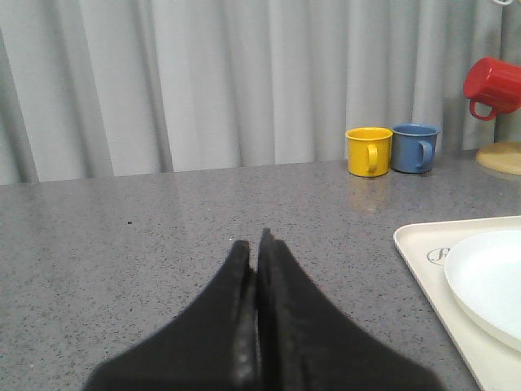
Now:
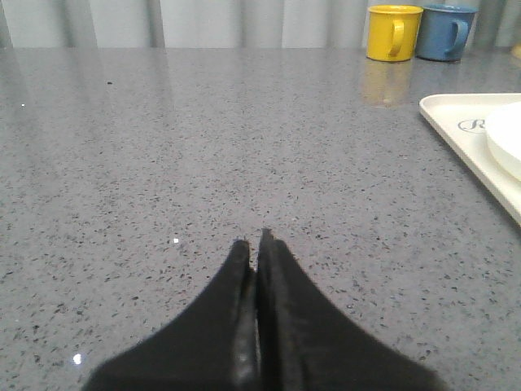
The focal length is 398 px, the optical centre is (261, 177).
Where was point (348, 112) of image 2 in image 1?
[335, 245]
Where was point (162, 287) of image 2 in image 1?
out of view
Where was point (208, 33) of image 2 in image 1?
[210, 158]
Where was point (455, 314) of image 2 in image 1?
out of view
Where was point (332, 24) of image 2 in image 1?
[317, 142]
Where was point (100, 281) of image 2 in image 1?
out of view
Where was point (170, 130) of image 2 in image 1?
[185, 279]
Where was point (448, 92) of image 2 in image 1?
[419, 213]
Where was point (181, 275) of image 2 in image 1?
out of view
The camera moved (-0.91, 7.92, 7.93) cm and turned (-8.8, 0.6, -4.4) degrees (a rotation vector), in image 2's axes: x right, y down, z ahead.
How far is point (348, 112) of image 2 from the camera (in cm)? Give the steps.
Same point in image 1: (335, 245)
Lens distortion: small
Without the rotation = (335, 245) rotated by (8.8, -0.6, 4.4) degrees = (327, 188)
Parallax in y = 188 - 112 = 76 px
Pixels from centre = 188 - 177 = 11 px
Depth = (focal length * move down - pixels from centre * move ahead) / parallax = (398 * 7.92 - 11 * 7.93) / 76 = (3152.16 - 87.23) / 76 = 3064.93 / 76 = 40.3 cm
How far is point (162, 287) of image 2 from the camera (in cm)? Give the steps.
Same point in image 1: out of view, so can't triangulate
Estimated depth: about 19.4 cm
